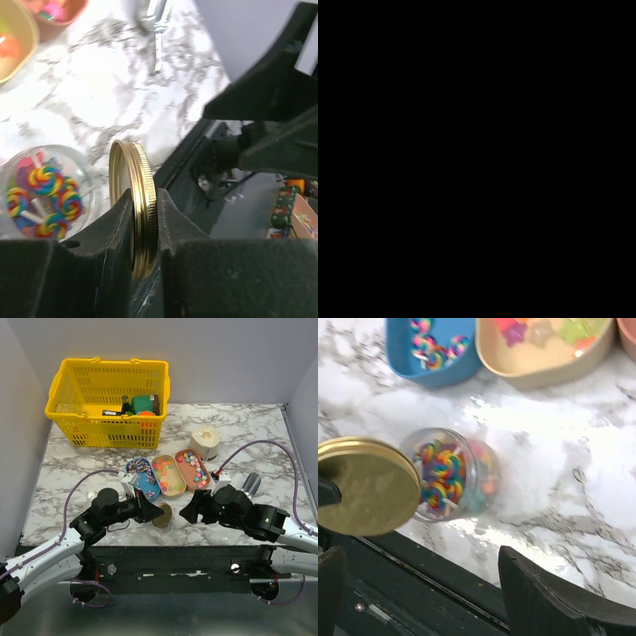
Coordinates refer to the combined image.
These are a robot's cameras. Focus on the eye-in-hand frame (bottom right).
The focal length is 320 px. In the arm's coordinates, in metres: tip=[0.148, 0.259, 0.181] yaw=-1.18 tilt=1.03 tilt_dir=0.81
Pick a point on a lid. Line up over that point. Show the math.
Lid: at (363, 486)
Spot straight below the gripper: (531, 538)
Error right in the picture: about -0.063 m
Error up in the picture: about 0.040 m
Picture right, in the arm's axes = (cos(yaw), sin(yaw)) = (cos(-1.18), sin(-1.18)) = (0.381, -0.925)
Picture up, in the arm's axes = (-sin(yaw), cos(yaw)) = (0.925, 0.381)
Move = error right * picture right + error up * picture up = -0.063 * (0.381, -0.925) + 0.040 * (0.925, 0.381) = (0.013, 0.074) m
Target = tip + move = (0.148, 0.259) + (0.013, 0.074) = (0.161, 0.333) m
Length of the move = sqrt(0.013^2 + 0.074^2) = 0.075 m
Lined up to begin with (within 0.02 m)? 0.075 >= 0.02, so no
